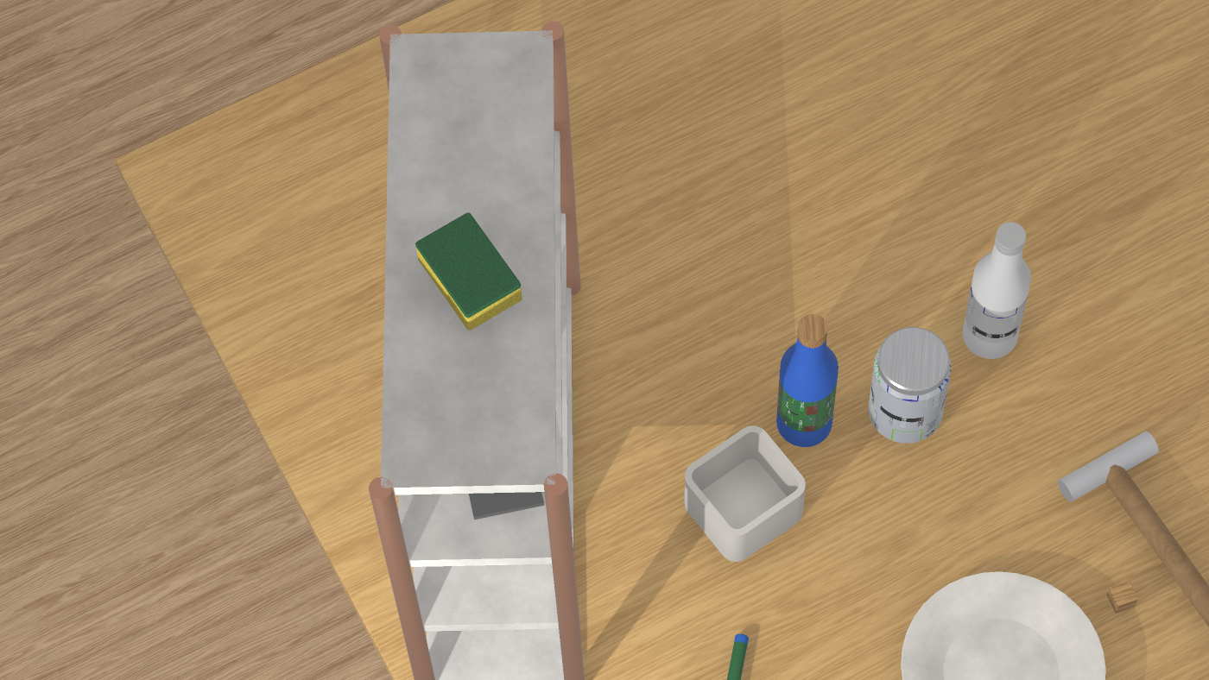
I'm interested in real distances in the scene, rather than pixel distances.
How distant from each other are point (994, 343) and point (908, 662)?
1.214 feet

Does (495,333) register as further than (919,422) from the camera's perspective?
No

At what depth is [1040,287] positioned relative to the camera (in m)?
3.29

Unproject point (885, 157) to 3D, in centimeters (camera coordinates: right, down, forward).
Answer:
(31.5, -20.5, 336.5)

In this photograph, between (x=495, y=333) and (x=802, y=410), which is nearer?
(x=495, y=333)

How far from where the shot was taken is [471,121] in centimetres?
278.3

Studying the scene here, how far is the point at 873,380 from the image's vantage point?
123.87 inches

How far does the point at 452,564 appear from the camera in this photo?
2790mm

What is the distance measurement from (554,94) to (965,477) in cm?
64.4

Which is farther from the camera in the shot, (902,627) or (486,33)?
(902,627)

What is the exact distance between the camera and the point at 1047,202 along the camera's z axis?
131.33 inches

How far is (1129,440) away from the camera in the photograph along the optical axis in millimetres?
3187

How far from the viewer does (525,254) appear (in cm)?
272.1

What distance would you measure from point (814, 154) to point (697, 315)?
0.791 feet

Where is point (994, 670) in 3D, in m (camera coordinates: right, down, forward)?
(0.402, 0.341, 3.095)

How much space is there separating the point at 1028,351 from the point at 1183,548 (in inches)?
10.80

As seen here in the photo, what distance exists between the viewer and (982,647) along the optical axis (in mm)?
3106
